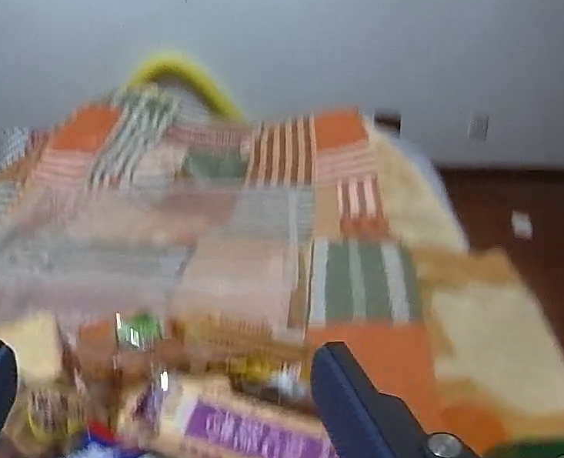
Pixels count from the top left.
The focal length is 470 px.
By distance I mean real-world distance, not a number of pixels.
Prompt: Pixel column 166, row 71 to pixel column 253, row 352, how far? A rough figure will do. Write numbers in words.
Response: one hundred fifty-eight centimetres

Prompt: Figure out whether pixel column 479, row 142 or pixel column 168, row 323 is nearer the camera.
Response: pixel column 168, row 323

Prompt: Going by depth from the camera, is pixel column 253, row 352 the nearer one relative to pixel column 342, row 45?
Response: yes

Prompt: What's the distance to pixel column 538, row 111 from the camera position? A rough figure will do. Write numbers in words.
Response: one hundred eighty-seven centimetres

